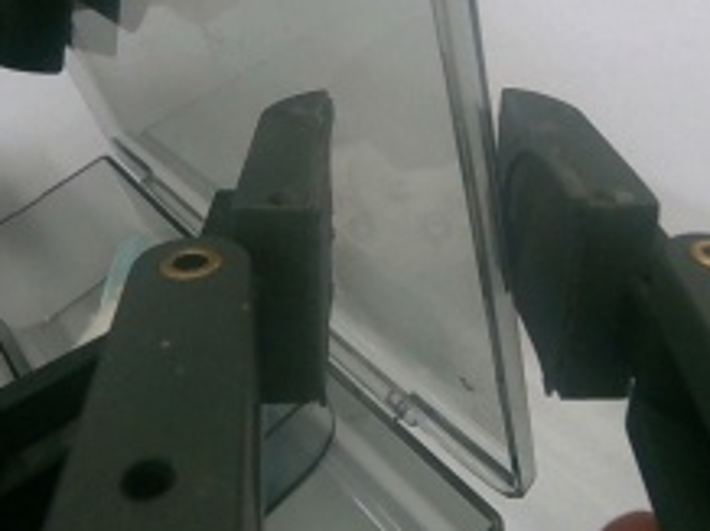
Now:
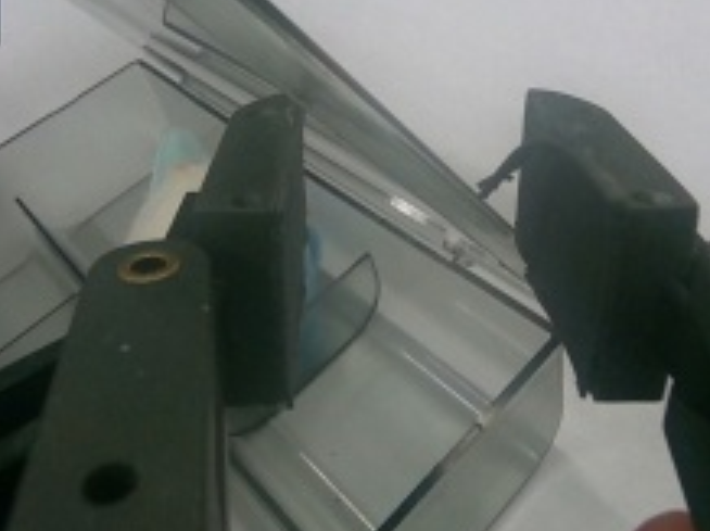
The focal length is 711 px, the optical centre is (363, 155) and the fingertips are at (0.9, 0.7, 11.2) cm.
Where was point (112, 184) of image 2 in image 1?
[68, 288]
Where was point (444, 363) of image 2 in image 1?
[399, 508]
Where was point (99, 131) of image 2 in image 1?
[63, 230]
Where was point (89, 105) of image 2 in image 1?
[57, 200]
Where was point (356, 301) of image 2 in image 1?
[315, 427]
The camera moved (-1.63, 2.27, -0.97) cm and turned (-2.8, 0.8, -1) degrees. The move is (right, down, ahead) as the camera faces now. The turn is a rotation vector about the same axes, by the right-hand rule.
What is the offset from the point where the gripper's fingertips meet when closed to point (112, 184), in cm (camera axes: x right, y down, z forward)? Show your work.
Match in image 1: (68, 288)
Lens distortion: small
Without the rotation = (68, 288) rotated by (2.8, -0.8, 1) degrees = (57, 248)
Parallax in y = 248 - 184 = 64 px
Pixels from centre = 248 - 155 = 93 px
Depth = (focal length * move down - pixels from centre * move ahead) / parallax = (711 * 2.27 - 93 * (-0.97)) / 64 = (1613.97 - (-90.21)) / 64 = 1704.18 / 64 = 26.6 cm
Right of the camera = (x - centre x) * depth / focal length = (112 - 363) * 26.6 / 711 = -9.4 cm
Down from the camera = (y - centre y) * depth / focal length = (184 - 155) * 26.6 / 711 = 1.1 cm
From the fingertips = (right, down, depth) - fingertips = (-9.4, 1.1, 26.6) - (0.9, 0.7, 11.2) = (-10.3, 0.4, 15.4) cm
Between the fingers? no
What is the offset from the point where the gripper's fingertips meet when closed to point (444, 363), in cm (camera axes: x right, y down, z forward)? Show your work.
Match in image 1: (399, 508)
Lens distortion: small
Without the rotation = (399, 508) rotated by (2.8, -0.8, 1) degrees = (383, 466)
Parallax in y = 466 - 363 = 103 px
Pixels from centre = 466 - 155 = 311 px
Depth = (focal length * move down - pixels from centre * move ahead) / parallax = (711 * 2.27 - 311 * (-0.97)) / 103 = (1613.97 - (-301.67)) / 103 = 1915.64 / 103 = 18.6 cm
Right of the camera = (x - centre x) * depth / focal length = (444 - 363) * 18.6 / 711 = 2.1 cm
Down from the camera = (y - centre y) * depth / focal length = (363 - 155) * 18.6 / 711 = 5.4 cm
From the fingertips = (right, down, depth) - fingertips = (2.1, 5.4, 18.6) - (0.9, 0.7, 11.2) = (1.2, 4.7, 7.4) cm
Between the fingers? no
